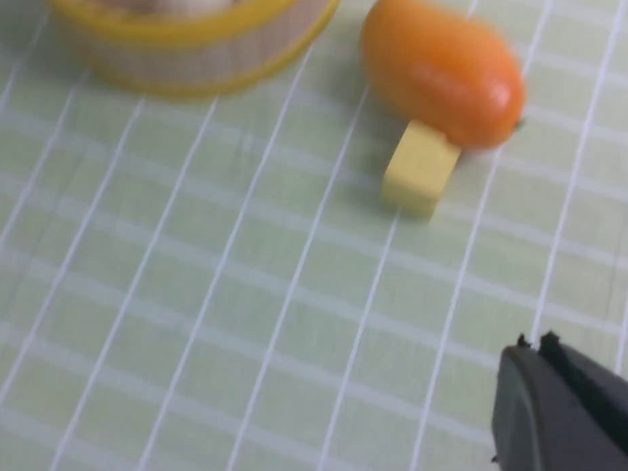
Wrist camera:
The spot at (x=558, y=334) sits 36.6 cm from the camera.
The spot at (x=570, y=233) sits 38.8 cm from the camera.
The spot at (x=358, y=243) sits 39.6 cm from the camera.
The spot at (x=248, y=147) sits 42.4 cm from the camera.
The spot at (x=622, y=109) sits 41.4 cm from the camera.
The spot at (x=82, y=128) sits 43.9 cm from the camera.
